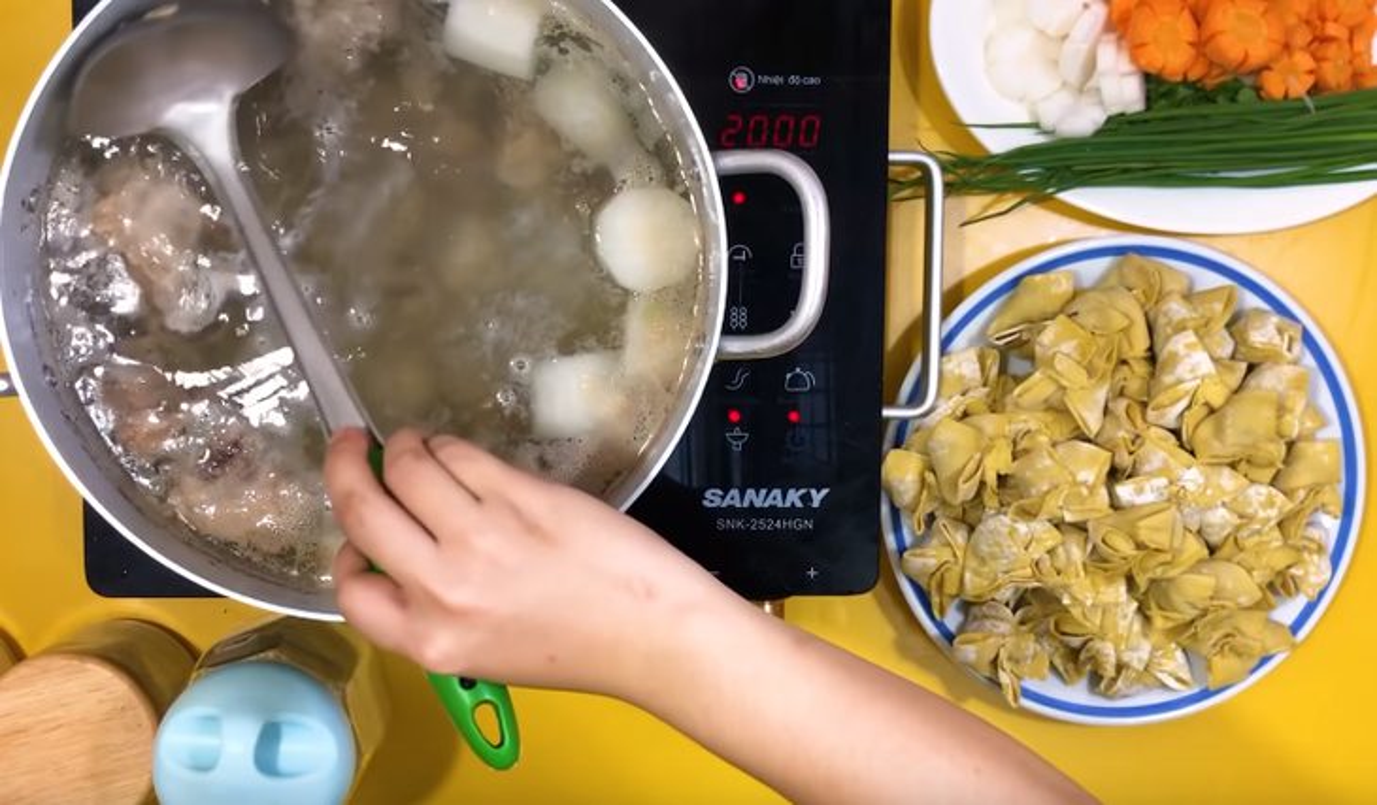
Measured across, the green handle at pixel (474, 698) comes to 2 cm.
The white plate at pixel (1323, 398) lies at a distance from the white radish chunk at pixel (647, 238) of about 36 cm.
The pile of wonton at pixel (1121, 485) is roughly 20 cm across.
